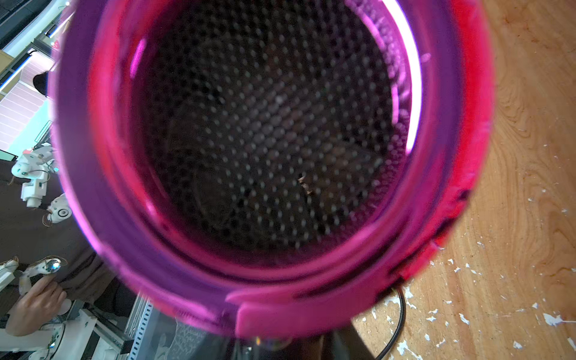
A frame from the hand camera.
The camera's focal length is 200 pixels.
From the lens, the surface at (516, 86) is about thirty-three centimetres away.
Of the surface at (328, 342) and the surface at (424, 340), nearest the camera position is the surface at (328, 342).
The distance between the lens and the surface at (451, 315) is twenty-six centimetres.
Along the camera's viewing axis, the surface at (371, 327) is thirty centimetres out.
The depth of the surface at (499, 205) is twenty-eight centimetres.
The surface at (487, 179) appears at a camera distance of thirty centimetres.
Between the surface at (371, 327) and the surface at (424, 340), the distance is seven centimetres.
